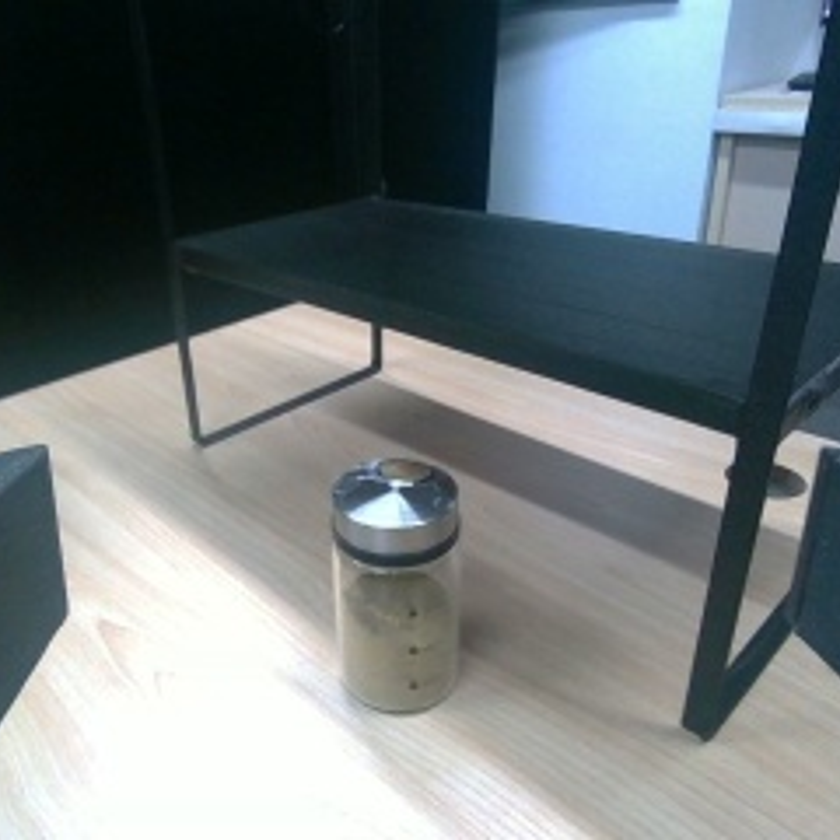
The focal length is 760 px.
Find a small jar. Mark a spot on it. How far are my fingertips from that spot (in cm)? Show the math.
Where the fingertips would meet: pixel (415, 478), depth ≈ 11.2 cm
Small jar: pixel (397, 582), depth ≈ 40.7 cm
Forward = object depth − fingertip depth = 40.7 − 11.2 = 29.5 cm
Right of the fingertips ≈ 1.4 cm
Down from the fingertips ≈ 7.7 cm
Total distance = √(forward² + right² + down²) = √(29.5² + 1.4² + 7.7²) = 30.5 cm
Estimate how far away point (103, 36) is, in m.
1.379
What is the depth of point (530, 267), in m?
0.508
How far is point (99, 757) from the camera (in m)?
0.421
